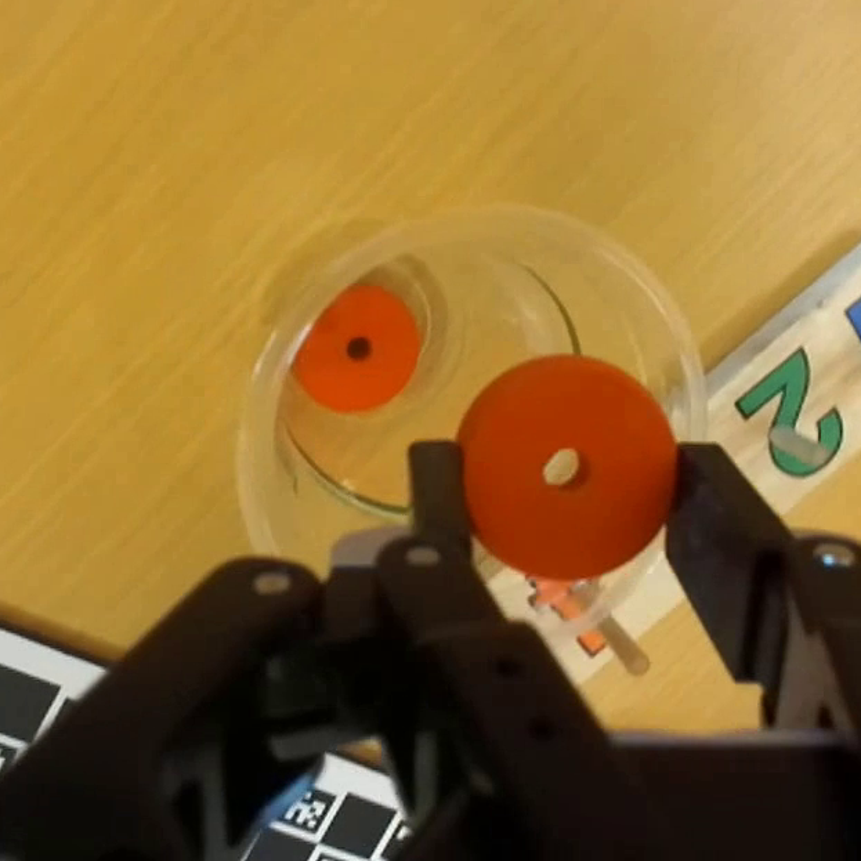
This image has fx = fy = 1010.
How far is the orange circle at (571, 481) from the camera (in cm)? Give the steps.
Actual span ≈ 3.7 cm
Edge pixels: (557, 355), (583, 577)
Apparent span = √((583 − 557)² + (577 − 355)²) = 224 px
Depth = focal length × actual span / apparent span = 1010 × 3.7 / 224 = 16.7 cm
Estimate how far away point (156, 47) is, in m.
0.27
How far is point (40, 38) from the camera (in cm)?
25.8
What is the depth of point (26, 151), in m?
0.26
